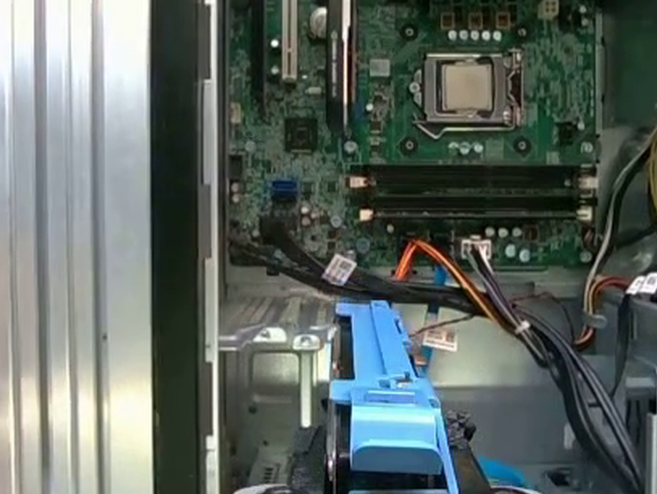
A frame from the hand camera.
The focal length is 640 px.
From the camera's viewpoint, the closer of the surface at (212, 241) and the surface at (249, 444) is the surface at (212, 241).
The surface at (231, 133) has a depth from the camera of 41.7 centimeters.
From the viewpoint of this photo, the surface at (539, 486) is 43.5 centimeters away.
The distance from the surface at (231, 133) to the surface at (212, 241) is 15.9 centimeters.
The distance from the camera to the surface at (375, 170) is 41.1 centimeters.
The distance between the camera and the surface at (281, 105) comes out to 41.6 centimeters.
